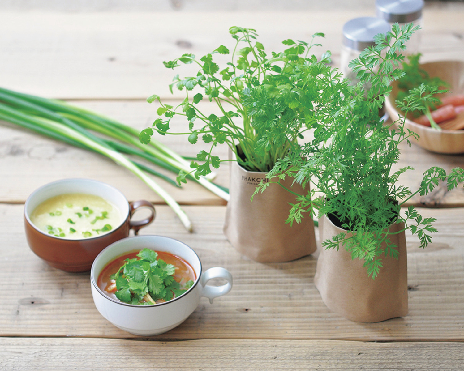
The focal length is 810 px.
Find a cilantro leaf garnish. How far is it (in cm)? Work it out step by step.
Location: (147, 280)
Edges: (110, 277), (192, 283)
Size in the image = sqrt((192 - 110)^2 + (283 - 277)^2) = 82 px
True size: about 8.5 cm
Depth = focal length * true size / size in the image = 810 * 8.5 / 82 = 84.0 cm
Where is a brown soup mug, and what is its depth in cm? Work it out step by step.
Location: (82, 246)
Edges: (27, 240), (151, 204)
Size in the image = sqrt((151 - 27)^2 + (240 - 204)^2) = 129 px
True size: about 14.4 cm
Depth = focal length * true size / size in the image = 810 * 14.4 / 129 = 90.4 cm
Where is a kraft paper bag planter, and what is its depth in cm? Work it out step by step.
Location: (357, 283)
Edges: (319, 257), (407, 305)
Size in the image = sqrt((407 - 319)^2 + (305 - 257)^2) = 100 px
True size: about 10.7 cm
Depth = focal length * true size / size in the image = 810 * 10.7 / 100 = 86.7 cm
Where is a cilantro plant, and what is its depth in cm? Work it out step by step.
Location: (247, 100)
Edges: (140, 138), (330, 71)
Size in the image = sqrt((330 - 140)^2 + (138 - 71)^2) = 201 px
True size: about 20.5 cm
Depth = focal length * true size / size in the image = 810 * 20.5 / 201 = 82.6 cm
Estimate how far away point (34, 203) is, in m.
0.938
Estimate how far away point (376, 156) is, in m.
0.795
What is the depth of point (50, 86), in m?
1.256
